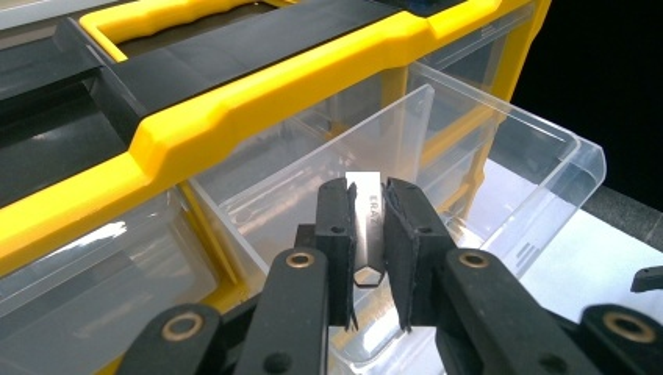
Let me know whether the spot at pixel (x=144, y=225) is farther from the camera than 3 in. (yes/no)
Yes.
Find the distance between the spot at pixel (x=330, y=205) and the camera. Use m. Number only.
0.090
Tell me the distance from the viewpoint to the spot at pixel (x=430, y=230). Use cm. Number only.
7.8
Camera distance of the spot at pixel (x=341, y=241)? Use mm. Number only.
78
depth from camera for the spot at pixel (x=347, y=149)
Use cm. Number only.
14.4
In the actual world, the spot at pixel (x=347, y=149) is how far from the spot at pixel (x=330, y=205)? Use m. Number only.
0.058
